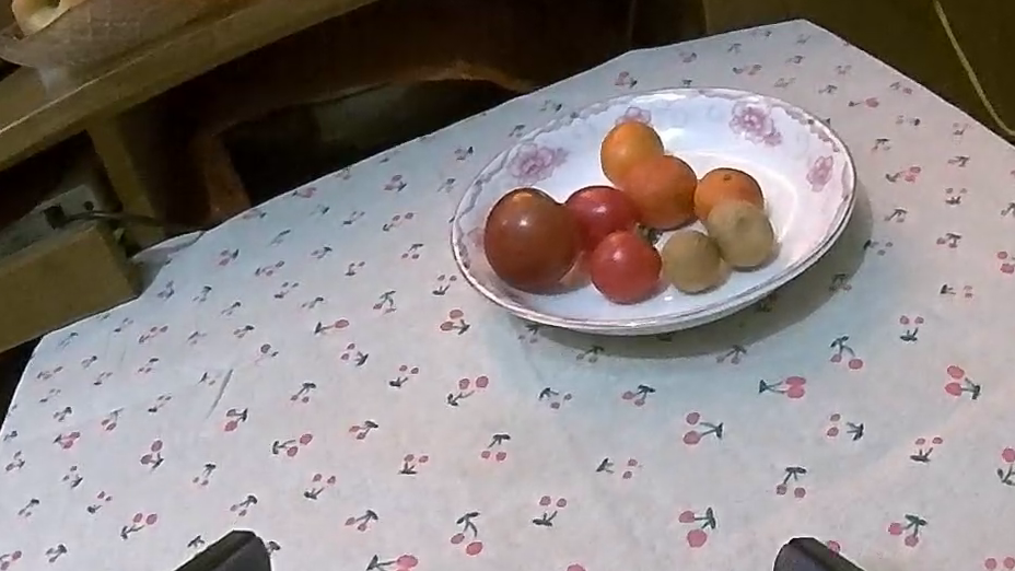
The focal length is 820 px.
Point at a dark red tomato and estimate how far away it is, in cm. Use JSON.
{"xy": [626, 264], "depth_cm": 32.8}
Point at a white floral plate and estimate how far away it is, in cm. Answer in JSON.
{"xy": [802, 165], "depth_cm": 35.7}
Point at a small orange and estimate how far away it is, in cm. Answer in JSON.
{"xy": [632, 140], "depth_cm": 38.1}
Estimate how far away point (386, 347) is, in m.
0.370
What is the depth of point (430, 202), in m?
0.454
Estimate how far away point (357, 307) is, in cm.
40.0
